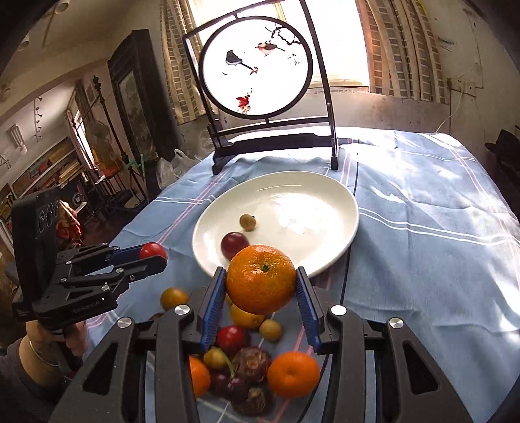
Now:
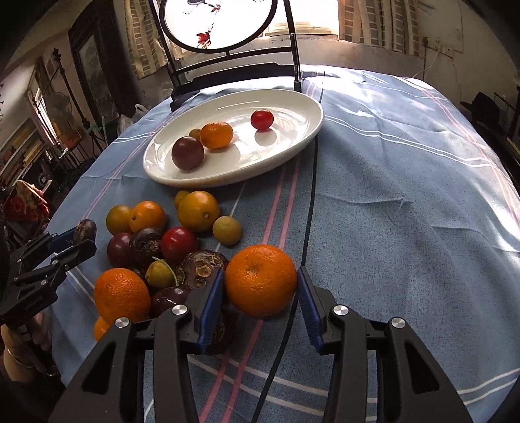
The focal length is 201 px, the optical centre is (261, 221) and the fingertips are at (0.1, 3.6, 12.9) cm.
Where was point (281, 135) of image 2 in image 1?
[319, 236]
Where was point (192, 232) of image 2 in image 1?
[242, 329]
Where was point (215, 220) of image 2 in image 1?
[262, 323]
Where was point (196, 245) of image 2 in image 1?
[246, 340]
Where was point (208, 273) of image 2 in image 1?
[256, 365]
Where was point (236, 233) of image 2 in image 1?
[277, 333]
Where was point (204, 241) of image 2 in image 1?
[252, 336]
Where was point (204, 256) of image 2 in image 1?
[253, 353]
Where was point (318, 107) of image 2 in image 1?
[354, 204]
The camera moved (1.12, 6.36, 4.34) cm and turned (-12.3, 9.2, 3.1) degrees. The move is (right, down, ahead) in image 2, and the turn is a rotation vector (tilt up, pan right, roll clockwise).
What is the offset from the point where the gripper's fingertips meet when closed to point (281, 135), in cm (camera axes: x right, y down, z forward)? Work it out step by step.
In image 1: (319, 236)
Lens distortion: too large to triangulate
Estimated depth ~ 24.2 cm
Right of the camera ~ 2.6 cm
Down from the camera ~ -11.2 cm
Offset = (right, down, depth) - fingertips = (2.6, -11.2, 24.2) - (0.1, 3.6, 12.9) = (2.5, -14.8, 11.3) cm
Would the fingertips close on that exact spot? no
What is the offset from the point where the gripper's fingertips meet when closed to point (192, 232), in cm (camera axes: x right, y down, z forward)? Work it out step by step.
In image 1: (242, 329)
Lens distortion: too large to triangulate
Estimated depth ~ 15.2 cm
Right of the camera ~ -5.4 cm
Down from the camera ~ 0.9 cm
Offset = (right, down, depth) - fingertips = (-5.4, 0.9, 15.2) - (0.1, 3.6, 12.9) = (-5.5, -2.7, 2.3) cm
Would the fingertips close on that exact spot? no
